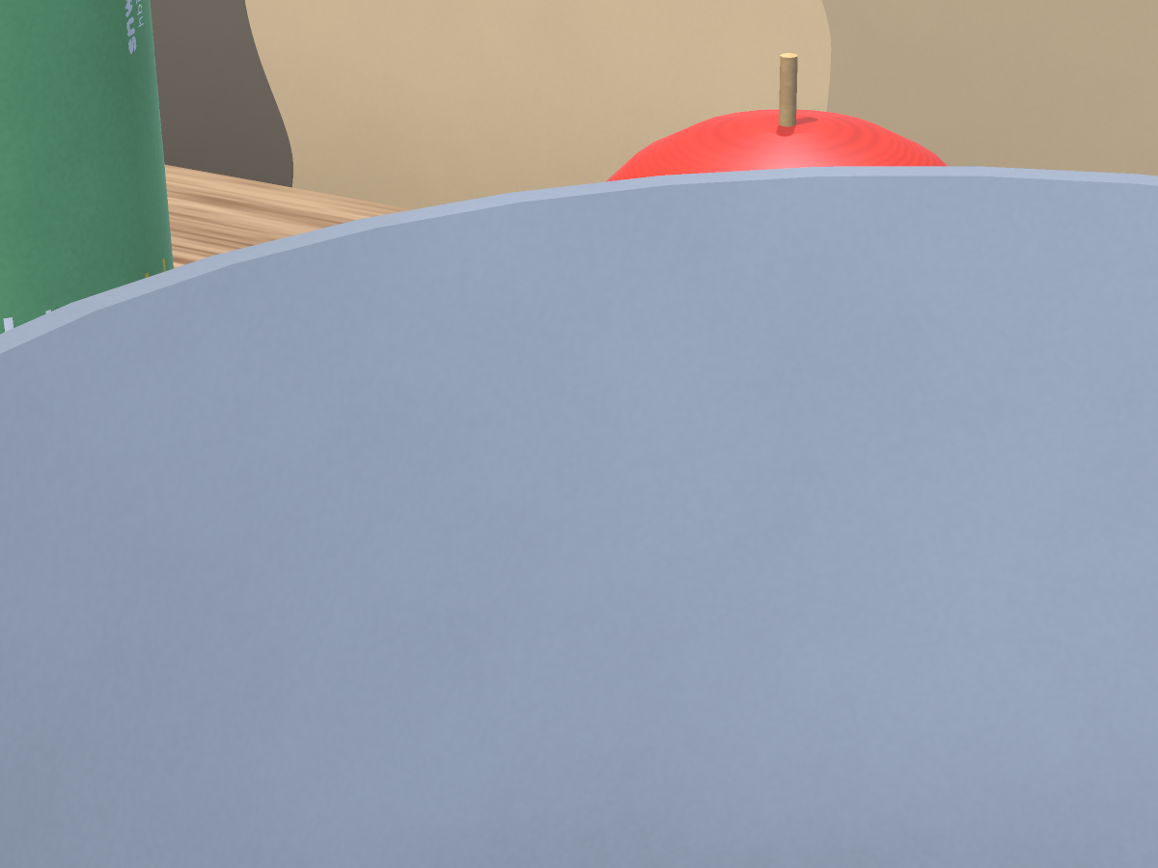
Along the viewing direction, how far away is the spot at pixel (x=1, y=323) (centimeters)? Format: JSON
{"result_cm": 29.5}
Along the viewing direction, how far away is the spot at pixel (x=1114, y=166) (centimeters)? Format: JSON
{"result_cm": 43.0}
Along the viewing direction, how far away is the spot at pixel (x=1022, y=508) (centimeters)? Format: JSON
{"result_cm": 23.1}
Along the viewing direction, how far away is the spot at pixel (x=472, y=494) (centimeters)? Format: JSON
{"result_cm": 22.2}
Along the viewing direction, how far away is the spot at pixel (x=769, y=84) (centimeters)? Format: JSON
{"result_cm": 46.0}
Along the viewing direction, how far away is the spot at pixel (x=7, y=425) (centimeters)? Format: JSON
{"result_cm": 18.4}
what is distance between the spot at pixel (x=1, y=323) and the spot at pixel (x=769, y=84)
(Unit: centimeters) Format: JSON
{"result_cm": 20.5}
